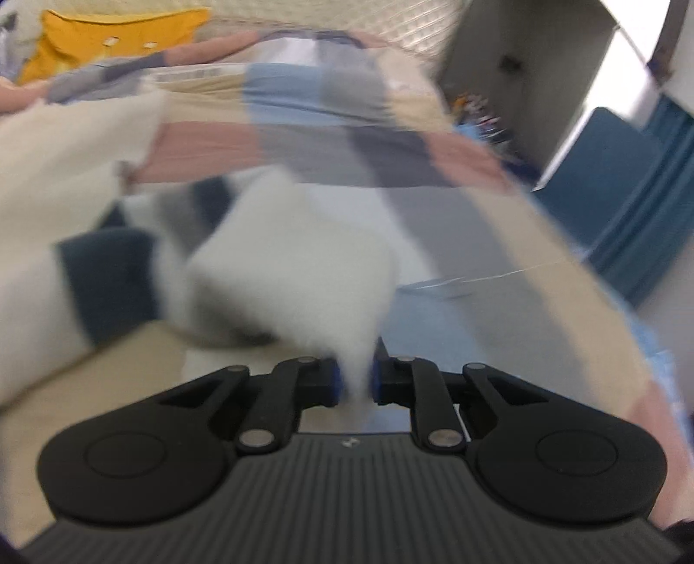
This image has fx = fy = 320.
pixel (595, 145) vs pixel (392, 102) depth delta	25.3 centimeters.
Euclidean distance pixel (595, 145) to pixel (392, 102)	90.2 centimeters.
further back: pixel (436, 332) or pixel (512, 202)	Pixel (512, 202).
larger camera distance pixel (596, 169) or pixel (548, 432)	Pixel (596, 169).
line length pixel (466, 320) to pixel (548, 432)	25.1 centimeters.
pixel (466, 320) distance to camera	29.2 centimeters.
